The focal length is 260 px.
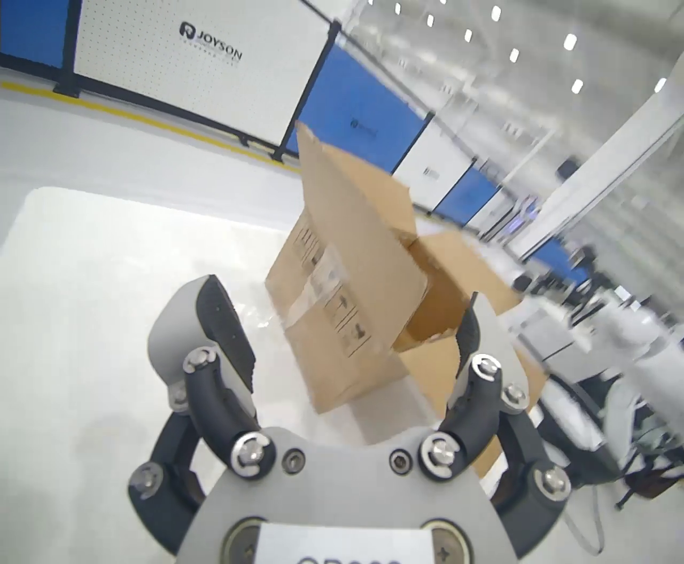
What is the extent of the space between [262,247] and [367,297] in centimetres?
32.9

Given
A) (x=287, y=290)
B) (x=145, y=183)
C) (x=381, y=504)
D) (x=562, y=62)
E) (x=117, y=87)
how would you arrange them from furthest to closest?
(x=562, y=62) → (x=117, y=87) → (x=145, y=183) → (x=287, y=290) → (x=381, y=504)

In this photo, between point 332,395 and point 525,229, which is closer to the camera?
point 332,395

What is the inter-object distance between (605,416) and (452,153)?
3.15 metres

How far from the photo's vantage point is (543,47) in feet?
15.68

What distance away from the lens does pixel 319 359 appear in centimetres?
31.9

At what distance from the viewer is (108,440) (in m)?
0.21

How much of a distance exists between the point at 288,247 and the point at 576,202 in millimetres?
7088

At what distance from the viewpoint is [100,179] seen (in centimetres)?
112.0

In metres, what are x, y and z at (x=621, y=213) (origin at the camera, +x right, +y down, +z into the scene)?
(5.846, -1.487, 5.011)

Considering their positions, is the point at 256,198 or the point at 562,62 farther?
the point at 562,62

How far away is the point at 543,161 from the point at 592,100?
157.7 centimetres

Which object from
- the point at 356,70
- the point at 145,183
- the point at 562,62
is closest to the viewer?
the point at 145,183

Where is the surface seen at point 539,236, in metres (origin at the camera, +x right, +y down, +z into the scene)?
(4.329, -1.053, 5.677)

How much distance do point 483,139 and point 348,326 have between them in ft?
25.72

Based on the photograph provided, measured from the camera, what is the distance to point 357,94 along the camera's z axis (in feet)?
7.41

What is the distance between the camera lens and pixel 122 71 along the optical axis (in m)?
1.45

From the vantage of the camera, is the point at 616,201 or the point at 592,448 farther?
the point at 616,201

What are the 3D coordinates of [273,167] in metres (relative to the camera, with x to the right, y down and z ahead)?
(-0.661, -1.013, 2.213)

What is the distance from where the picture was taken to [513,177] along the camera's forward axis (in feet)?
20.44

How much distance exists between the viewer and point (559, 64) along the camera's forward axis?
488.4 centimetres

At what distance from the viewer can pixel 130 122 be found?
1.51 metres

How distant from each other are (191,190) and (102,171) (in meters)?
0.40
